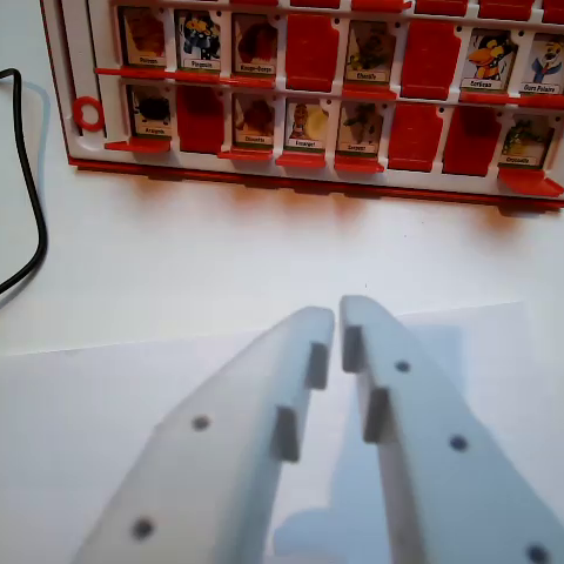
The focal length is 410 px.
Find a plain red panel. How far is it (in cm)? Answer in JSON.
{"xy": [200, 118], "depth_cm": 23.8}
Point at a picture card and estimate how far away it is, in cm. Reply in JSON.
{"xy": [149, 114], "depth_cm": 24.0}
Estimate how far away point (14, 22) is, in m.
0.31
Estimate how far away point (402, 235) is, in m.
0.25
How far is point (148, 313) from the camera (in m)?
0.22
